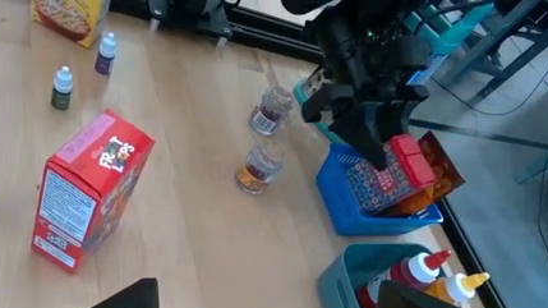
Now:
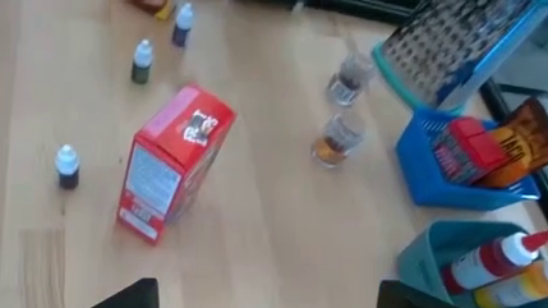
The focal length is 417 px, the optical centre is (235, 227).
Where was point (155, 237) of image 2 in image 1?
[73, 265]
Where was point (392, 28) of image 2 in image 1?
[312, 67]
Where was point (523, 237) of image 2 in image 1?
[425, 256]
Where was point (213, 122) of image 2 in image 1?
[130, 148]
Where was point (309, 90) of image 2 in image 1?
[233, 120]
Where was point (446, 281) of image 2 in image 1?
[361, 300]
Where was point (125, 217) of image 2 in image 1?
[41, 246]
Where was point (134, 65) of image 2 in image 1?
[54, 91]
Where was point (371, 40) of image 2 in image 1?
[291, 75]
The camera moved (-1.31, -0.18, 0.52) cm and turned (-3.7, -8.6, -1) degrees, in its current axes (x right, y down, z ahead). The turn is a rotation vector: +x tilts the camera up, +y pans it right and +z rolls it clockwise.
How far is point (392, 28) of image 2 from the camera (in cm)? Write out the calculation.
Match in image 1: (312, 67)
Lens distortion: small
Without the rotation = (312, 67) rotated by (3.7, 8.6, 1) degrees = (386, 30)
Parallax in x = 386 - 392 = -6 px, too small to triangulate
Depth by eye: about 66.7 cm
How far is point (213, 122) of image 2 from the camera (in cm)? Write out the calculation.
Match in image 1: (130, 148)
Lens distortion: small
Without the rotation = (130, 148) rotated by (3.7, 8.6, 1) degrees = (195, 121)
Parallax in x = 195 - 213 = -18 px
Pixels from centre = 195 - 235 = -40 px
Depth = (focal length * move right - pixels from centre * move ahead) / parallax = (417 * (-1.31) - (-40) * 0.52) / (-18) = (-546.27 - (-20.8)) / (-18) = -525.47 / (-18) = 29.2 cm
